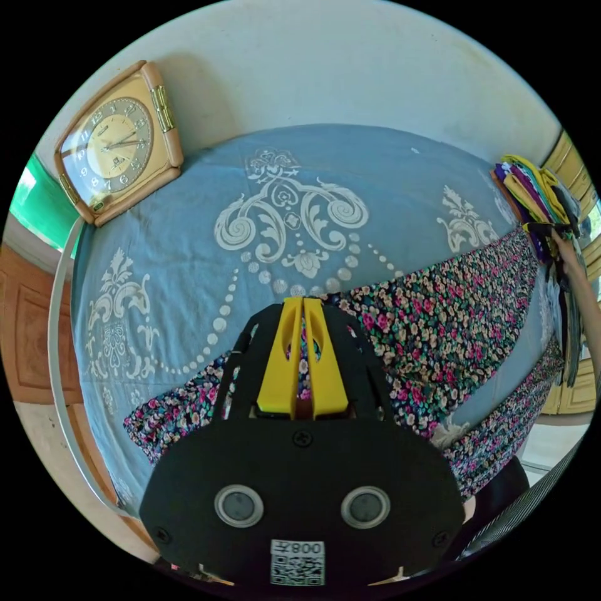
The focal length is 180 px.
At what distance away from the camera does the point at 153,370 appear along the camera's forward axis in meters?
0.189

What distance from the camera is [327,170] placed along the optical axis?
26.0cm

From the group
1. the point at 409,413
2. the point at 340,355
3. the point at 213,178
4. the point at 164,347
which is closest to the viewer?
the point at 340,355

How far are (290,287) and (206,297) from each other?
0.374 feet

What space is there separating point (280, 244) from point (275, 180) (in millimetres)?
136

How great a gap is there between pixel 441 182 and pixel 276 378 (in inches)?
19.37

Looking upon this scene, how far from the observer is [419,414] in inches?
6.50

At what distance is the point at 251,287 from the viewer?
0.707 feet

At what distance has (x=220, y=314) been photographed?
8.21 inches

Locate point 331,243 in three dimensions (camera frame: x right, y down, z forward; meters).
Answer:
(0.037, -0.084, 0.229)

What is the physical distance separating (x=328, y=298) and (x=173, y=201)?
0.348 meters

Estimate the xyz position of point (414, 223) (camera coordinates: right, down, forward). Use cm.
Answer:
(18.3, -13.5, 23.8)

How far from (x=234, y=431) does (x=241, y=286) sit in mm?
191

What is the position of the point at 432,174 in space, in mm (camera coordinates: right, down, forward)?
(300, -304, 272)

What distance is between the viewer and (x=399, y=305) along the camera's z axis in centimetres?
20.3

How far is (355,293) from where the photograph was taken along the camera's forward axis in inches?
8.08

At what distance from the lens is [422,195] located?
0.253 meters

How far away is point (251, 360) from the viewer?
0.077 m

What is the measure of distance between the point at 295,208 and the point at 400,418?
12.58 inches

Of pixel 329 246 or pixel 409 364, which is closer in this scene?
pixel 409 364

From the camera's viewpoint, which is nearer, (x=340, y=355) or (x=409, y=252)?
(x=340, y=355)

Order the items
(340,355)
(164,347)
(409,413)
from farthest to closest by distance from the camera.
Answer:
(164,347) → (409,413) → (340,355)

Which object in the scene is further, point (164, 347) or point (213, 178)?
point (213, 178)
